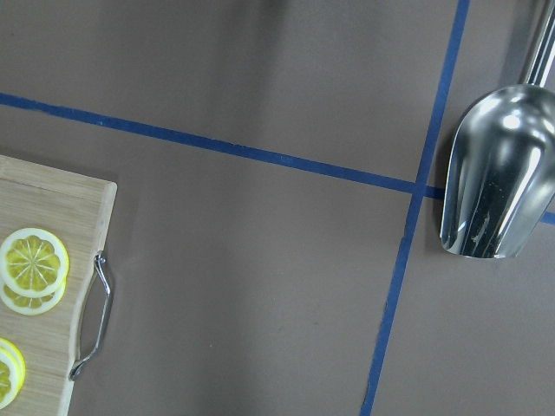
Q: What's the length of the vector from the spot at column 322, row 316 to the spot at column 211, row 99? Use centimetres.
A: Approximately 21.9 cm
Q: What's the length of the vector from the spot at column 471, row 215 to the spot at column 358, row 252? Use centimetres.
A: Approximately 9.9 cm
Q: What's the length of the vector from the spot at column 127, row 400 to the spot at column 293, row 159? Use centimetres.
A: Approximately 26.8 cm
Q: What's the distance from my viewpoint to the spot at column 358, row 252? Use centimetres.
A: Approximately 36.1 cm
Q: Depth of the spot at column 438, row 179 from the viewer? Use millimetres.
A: Approximately 357 mm
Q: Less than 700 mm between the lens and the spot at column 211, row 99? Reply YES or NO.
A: YES
